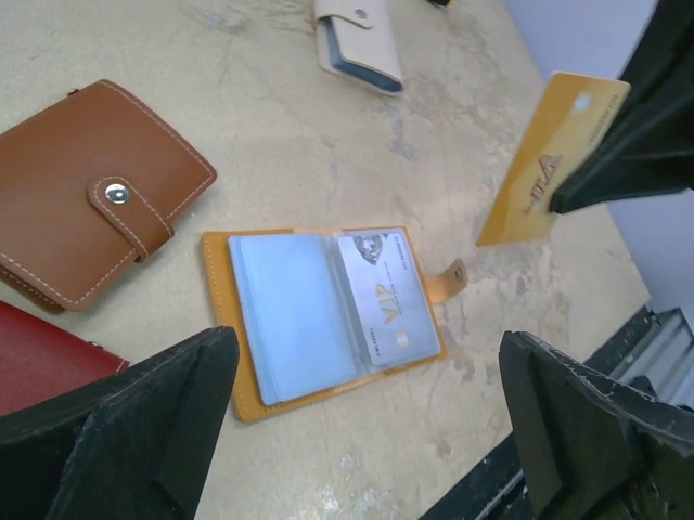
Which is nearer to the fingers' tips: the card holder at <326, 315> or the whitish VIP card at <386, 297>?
the card holder

